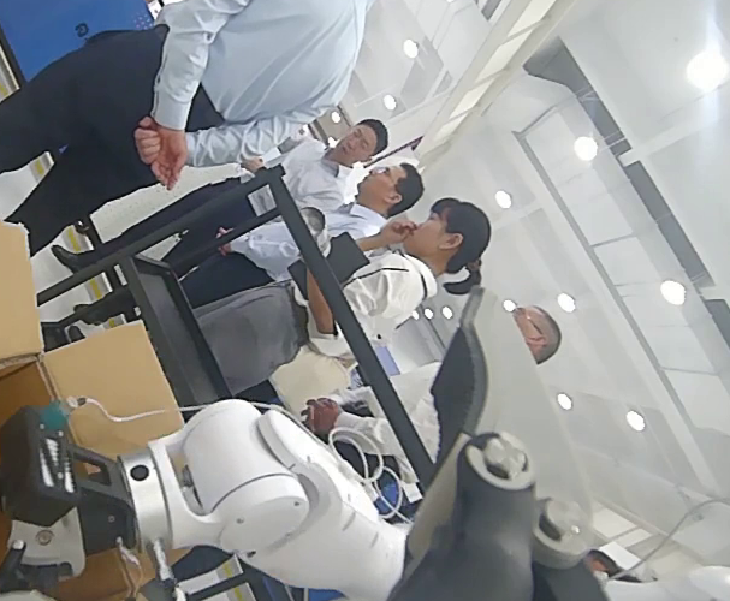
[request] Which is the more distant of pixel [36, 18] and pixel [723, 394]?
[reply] Pixel [723, 394].
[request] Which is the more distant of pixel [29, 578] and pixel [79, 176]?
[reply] Pixel [79, 176].
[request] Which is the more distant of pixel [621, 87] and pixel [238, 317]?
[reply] Pixel [621, 87].
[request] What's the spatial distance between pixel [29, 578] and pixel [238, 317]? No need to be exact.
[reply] 115 cm.
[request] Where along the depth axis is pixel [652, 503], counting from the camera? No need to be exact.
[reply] 685 cm.
